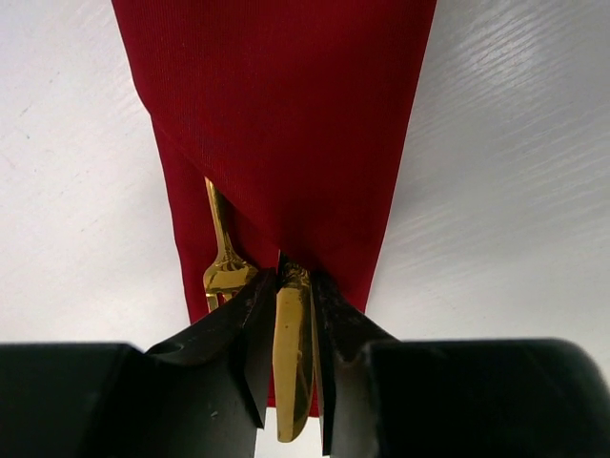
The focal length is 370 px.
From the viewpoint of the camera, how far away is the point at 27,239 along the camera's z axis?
18.2 cm

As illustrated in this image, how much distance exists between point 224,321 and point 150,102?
7.5 centimetres

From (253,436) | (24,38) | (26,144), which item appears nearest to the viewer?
(253,436)

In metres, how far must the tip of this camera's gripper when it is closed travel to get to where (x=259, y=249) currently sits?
0.017

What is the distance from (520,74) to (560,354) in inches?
4.31

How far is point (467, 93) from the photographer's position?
119 millimetres

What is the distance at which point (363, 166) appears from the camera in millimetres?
128

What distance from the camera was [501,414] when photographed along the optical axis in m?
0.030

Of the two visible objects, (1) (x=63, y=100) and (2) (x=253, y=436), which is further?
(1) (x=63, y=100)

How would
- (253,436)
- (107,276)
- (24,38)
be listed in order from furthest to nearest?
(107,276) → (24,38) → (253,436)

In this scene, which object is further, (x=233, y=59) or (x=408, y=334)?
(x=408, y=334)

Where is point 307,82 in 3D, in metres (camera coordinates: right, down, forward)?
(0.000, -0.045, 0.111)

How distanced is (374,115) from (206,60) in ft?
0.176

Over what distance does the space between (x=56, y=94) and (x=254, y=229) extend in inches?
3.42

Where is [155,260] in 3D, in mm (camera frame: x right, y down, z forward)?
(-74, 12, 180)

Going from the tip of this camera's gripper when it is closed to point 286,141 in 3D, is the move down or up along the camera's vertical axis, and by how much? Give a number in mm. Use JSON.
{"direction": "up", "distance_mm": 46}

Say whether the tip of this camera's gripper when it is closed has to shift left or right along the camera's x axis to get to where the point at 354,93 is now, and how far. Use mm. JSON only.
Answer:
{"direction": "right", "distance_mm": 20}

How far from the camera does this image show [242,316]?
0.094m

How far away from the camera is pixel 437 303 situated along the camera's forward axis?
17.8 centimetres

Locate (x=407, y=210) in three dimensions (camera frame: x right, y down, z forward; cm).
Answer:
(4.0, -1.0, 14.8)

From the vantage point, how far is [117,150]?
145 millimetres

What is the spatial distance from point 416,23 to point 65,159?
0.141 m

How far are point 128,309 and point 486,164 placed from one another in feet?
0.630

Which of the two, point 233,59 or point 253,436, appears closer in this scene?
point 253,436

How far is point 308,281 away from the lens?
141 millimetres

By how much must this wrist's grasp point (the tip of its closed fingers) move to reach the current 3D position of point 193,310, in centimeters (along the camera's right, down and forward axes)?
(-4.9, 2.0, 2.9)

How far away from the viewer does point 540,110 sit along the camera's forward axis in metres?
0.120
